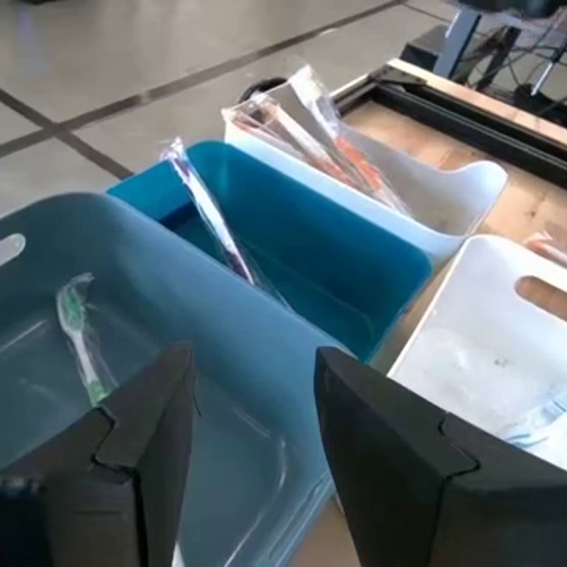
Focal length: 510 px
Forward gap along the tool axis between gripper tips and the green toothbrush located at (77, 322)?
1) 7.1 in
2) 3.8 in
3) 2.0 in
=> 1) 7.1 in
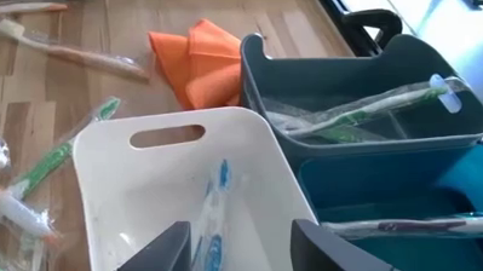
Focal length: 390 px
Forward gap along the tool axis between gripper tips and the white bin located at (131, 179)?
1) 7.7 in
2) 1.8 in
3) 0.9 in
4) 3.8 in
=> 1) 7.7 in
